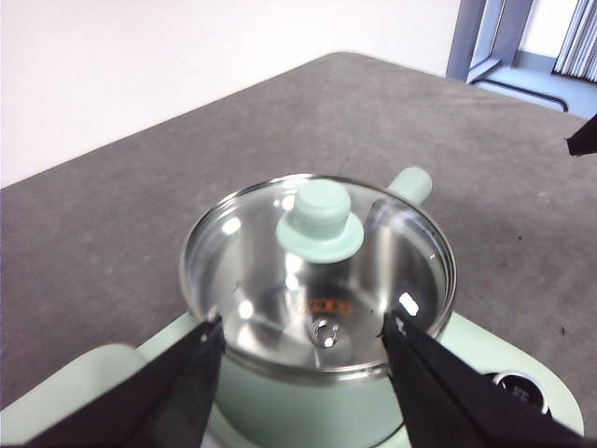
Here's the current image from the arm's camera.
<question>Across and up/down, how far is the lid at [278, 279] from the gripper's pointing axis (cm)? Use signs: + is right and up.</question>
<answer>[-1.9, -6.3]</answer>
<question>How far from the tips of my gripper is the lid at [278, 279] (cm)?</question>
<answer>16.1</answer>
